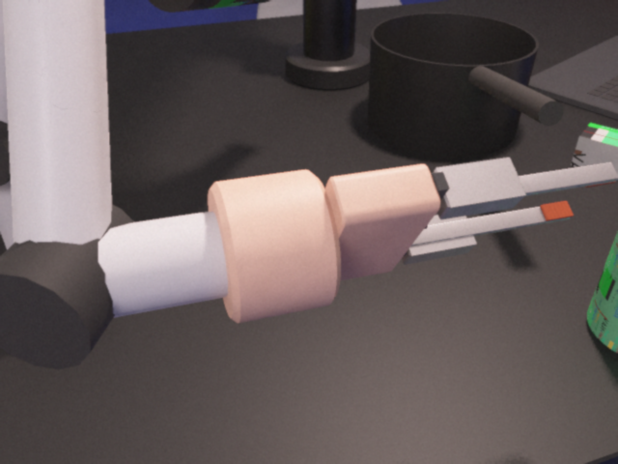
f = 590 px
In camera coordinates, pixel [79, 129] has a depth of 25.3 cm.
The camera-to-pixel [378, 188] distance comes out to 26.7 cm.
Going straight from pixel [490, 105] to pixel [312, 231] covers 48.4 cm.
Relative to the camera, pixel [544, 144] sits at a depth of 74.4 cm.
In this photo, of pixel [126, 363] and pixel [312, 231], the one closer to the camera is pixel [312, 231].
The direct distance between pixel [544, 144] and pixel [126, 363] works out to 56.3 cm.
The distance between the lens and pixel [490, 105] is 67.8 cm.
